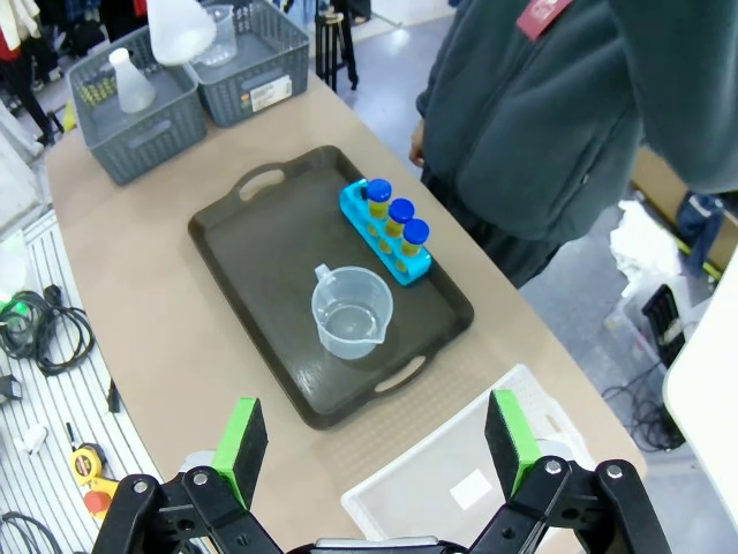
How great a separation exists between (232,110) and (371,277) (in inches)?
17.64

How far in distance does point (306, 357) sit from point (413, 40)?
2337 millimetres

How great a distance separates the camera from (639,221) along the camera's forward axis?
70.19 inches

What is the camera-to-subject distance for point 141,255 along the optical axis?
62.1 centimetres

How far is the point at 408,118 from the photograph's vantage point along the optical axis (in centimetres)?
198.1

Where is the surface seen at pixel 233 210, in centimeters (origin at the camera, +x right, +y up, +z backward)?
(-22.4, 12.3, -65.6)

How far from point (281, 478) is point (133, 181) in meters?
0.58

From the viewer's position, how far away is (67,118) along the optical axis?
150.1 cm

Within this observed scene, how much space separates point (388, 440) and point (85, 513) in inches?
23.24

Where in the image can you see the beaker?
[352, 312]

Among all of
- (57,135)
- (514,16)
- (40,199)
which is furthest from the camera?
(57,135)

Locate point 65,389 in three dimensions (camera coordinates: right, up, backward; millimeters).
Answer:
(-594, -203, -647)

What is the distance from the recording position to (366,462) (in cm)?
52.9

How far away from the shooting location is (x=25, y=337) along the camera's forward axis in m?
0.66

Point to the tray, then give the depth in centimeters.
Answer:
[258,249], 63.4 centimeters

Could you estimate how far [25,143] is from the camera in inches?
62.36

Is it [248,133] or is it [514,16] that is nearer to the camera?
[514,16]

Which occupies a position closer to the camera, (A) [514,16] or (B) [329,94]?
(A) [514,16]

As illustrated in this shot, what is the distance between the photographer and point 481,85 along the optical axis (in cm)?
56.5
